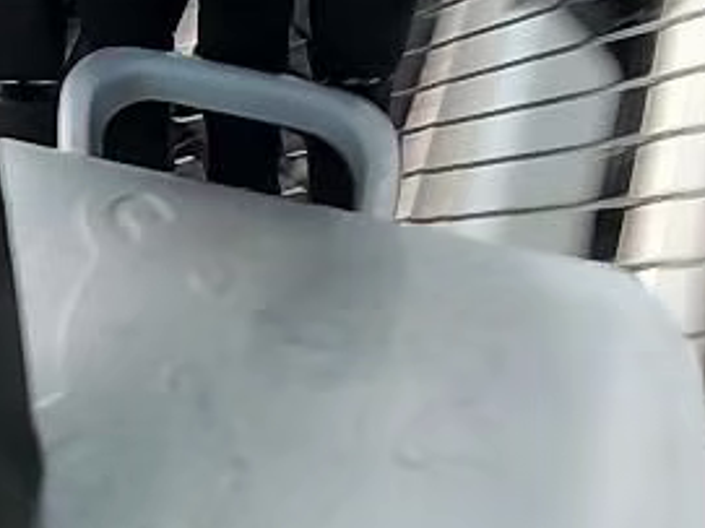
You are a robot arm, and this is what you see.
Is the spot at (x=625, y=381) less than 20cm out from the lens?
Yes

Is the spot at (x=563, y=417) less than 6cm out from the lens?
No

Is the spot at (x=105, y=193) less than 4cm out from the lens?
No

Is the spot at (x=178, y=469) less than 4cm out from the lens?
No

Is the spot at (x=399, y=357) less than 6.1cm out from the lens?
No

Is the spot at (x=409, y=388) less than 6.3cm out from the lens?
No

